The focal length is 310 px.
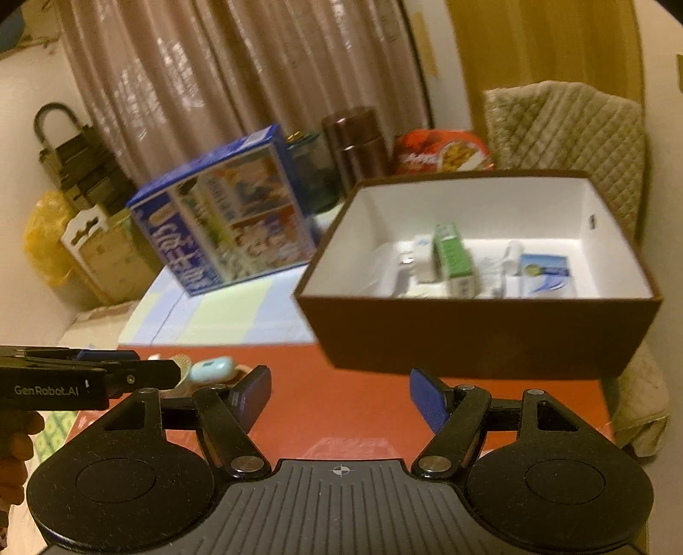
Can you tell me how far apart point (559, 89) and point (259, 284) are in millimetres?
706

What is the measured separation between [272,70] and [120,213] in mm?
977

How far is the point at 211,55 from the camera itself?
1098 millimetres

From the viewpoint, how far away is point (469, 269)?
0.330 meters

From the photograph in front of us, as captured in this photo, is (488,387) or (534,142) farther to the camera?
(534,142)

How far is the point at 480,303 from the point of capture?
0.226 metres

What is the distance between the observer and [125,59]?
3.540 ft

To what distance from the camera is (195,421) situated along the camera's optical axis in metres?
0.082

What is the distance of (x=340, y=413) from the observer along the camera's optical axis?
1.069ft

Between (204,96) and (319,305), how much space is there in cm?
156.2

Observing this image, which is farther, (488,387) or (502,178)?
(502,178)

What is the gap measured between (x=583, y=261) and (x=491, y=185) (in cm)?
17.4

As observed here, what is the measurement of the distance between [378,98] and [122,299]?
59.16 inches

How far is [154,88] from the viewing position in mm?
1224

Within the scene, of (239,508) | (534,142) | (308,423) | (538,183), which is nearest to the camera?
(239,508)

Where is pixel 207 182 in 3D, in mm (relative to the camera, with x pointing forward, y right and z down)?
(423, -194, -166)

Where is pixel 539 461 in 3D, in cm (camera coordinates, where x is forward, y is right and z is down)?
(5.1, 4.2, 3.5)

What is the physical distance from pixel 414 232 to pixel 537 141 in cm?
35.7

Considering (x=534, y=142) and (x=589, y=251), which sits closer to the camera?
(x=589, y=251)

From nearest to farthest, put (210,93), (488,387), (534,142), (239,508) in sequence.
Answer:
(239,508)
(488,387)
(534,142)
(210,93)

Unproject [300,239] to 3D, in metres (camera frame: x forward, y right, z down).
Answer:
(0.502, -0.062, -0.090)

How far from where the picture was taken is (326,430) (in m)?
0.314

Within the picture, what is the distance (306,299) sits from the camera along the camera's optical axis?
0.957 feet
